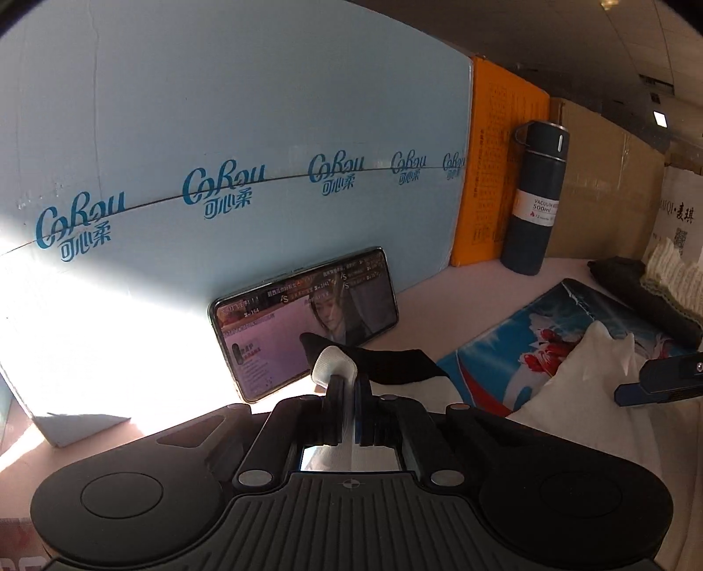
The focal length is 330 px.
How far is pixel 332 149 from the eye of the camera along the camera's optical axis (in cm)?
21.7

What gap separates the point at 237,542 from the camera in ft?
0.130

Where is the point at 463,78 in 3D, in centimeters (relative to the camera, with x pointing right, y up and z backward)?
(12.5, 25.2, -29.0)

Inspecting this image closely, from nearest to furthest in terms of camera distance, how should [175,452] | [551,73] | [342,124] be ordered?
[175,452], [342,124], [551,73]

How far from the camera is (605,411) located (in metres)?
0.193

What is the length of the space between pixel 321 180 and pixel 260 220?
5.4 cm

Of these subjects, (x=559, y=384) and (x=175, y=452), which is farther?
(x=559, y=384)

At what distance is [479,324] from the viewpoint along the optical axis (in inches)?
12.36

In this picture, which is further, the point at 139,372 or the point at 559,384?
the point at 559,384

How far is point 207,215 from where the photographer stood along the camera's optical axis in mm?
172

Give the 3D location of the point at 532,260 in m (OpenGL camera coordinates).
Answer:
(0.261, 0.062, -0.424)

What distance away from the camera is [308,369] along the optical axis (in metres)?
0.241

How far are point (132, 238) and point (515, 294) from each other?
1.307 ft

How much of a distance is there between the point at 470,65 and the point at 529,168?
16.0cm

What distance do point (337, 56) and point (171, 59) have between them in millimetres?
116

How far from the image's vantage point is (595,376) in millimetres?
227

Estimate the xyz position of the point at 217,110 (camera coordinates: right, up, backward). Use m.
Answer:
(-0.075, 0.107, -0.149)

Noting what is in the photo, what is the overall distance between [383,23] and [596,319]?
0.399m

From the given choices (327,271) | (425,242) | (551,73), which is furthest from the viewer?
(551,73)

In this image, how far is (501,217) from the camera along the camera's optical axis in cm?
44.1

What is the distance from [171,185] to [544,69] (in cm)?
638.2

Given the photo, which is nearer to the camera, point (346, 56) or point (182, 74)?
point (182, 74)

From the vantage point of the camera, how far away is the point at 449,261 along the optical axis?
0.436m
